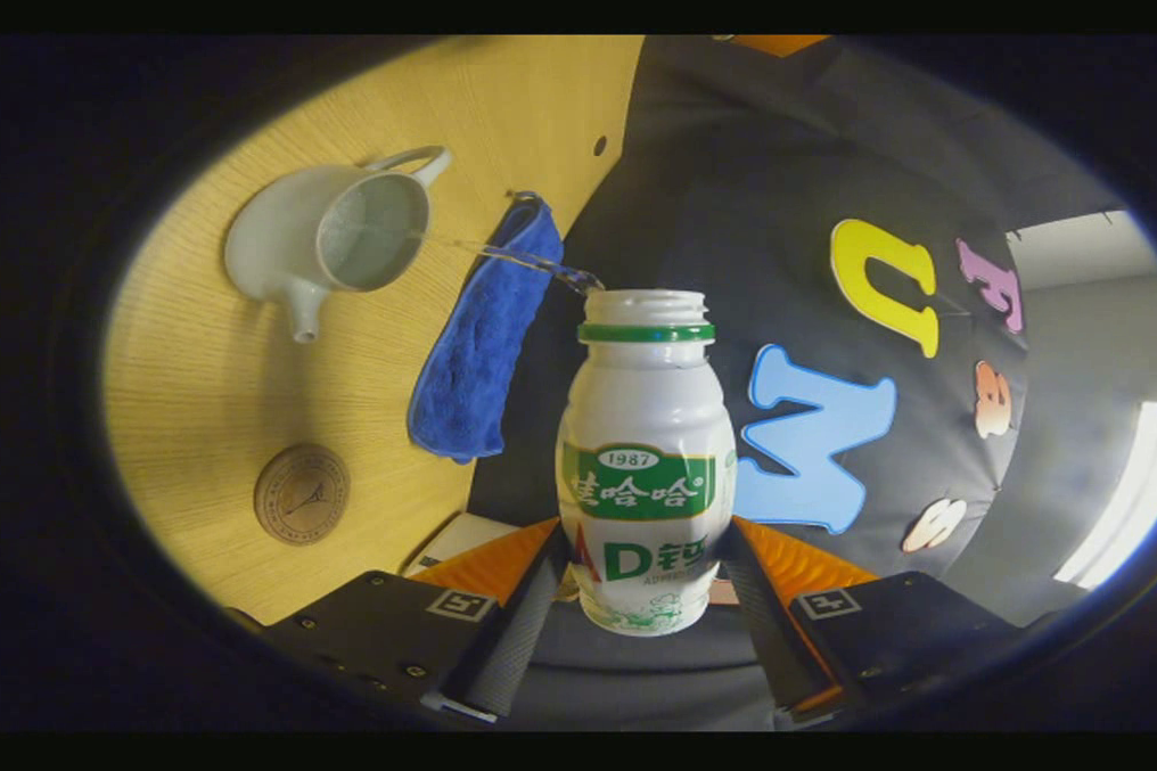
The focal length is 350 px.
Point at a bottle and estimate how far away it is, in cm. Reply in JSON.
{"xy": [643, 444], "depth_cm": 9.2}
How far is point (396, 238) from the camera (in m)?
0.162
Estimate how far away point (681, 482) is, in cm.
9.4
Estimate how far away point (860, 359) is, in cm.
49.7
